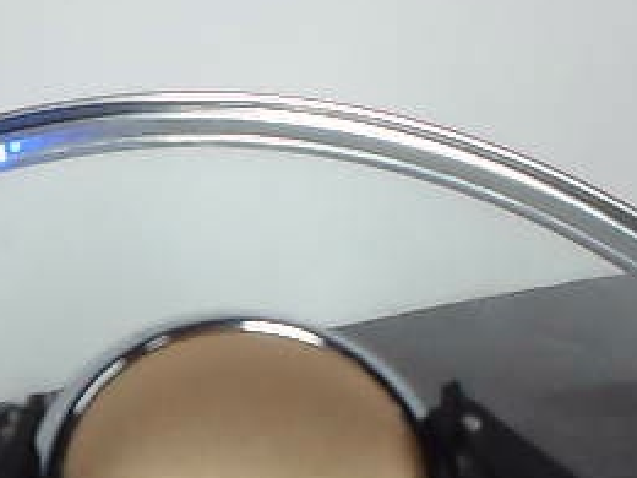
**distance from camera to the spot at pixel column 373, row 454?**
102 millimeters.

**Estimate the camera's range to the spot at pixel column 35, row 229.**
828 millimeters.

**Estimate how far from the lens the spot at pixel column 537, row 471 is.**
131 millimeters.

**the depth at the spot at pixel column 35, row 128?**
247 millimeters.

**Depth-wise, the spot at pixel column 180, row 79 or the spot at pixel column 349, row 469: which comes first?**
The spot at pixel column 349, row 469.

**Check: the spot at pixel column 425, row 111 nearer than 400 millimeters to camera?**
No.

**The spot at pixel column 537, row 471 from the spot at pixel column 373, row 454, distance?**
36 millimeters.

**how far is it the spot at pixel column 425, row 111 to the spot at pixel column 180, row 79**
194 millimeters.

